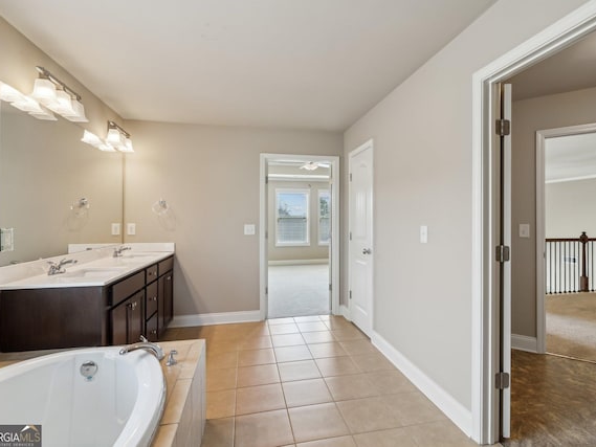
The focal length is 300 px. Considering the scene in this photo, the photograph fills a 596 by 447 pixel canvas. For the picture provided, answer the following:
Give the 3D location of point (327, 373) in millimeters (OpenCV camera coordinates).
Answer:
(248, 1240, 2476)

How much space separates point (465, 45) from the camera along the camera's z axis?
177 cm

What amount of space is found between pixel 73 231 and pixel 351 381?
8.48 feet

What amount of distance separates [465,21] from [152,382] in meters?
2.50

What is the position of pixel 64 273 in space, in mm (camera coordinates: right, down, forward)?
(-1689, 365, 2251)

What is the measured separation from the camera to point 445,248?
6.44 feet

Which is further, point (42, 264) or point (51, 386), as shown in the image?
point (42, 264)

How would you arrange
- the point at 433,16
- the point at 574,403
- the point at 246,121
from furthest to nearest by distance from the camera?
the point at 246,121, the point at 574,403, the point at 433,16

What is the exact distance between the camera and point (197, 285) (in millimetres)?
3699

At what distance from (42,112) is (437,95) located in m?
2.74

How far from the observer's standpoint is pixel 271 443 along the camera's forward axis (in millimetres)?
1711

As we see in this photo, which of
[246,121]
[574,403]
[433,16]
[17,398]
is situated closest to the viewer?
[17,398]

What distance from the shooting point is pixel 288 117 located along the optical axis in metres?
3.44

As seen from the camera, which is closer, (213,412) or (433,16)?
(433,16)

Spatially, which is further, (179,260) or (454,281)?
(179,260)

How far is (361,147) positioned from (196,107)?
71.1 inches

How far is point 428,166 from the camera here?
215 centimetres

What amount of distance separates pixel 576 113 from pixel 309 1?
270cm

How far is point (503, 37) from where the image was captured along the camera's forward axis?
1501mm

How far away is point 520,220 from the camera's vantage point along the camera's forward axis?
2857 mm

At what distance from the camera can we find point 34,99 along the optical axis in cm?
209

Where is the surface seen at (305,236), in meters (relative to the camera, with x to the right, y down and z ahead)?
(0.23, 0.36, 8.51)

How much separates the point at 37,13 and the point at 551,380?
13.9ft
